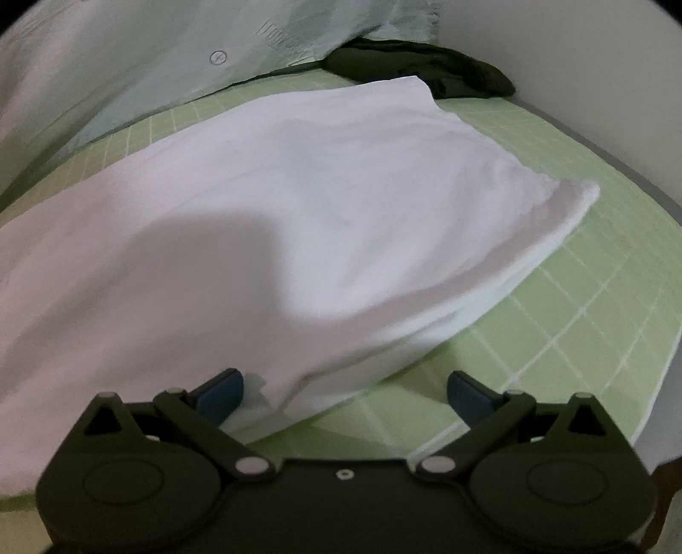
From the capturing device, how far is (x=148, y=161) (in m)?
0.244

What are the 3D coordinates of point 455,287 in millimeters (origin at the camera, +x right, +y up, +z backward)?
(58, 5, -165)

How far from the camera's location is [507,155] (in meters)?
0.267

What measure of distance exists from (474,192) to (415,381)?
0.163 m

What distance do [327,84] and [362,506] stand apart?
20.65 inches

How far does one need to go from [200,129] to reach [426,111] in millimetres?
254

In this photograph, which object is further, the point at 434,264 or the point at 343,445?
the point at 434,264

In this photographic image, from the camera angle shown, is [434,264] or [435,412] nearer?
[435,412]

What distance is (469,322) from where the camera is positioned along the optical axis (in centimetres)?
15.7

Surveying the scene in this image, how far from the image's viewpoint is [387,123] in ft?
0.970

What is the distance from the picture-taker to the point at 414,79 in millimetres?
327

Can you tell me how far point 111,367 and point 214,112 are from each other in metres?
0.374

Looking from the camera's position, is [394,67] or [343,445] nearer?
[343,445]

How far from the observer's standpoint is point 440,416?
0.130 m

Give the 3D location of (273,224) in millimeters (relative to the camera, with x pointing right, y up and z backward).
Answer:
(-48, 46, -196)

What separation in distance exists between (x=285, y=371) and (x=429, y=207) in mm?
151

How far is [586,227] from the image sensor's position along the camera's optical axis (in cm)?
21.4

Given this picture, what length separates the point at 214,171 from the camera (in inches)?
9.24

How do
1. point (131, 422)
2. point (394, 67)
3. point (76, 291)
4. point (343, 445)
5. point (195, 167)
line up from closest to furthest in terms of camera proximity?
point (131, 422)
point (343, 445)
point (76, 291)
point (195, 167)
point (394, 67)

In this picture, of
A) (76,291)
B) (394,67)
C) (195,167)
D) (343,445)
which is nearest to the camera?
(343,445)

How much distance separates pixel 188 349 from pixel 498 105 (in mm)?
524

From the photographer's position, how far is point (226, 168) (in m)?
0.237

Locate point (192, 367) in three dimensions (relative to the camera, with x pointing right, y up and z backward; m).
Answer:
(-0.077, -0.036, -0.141)
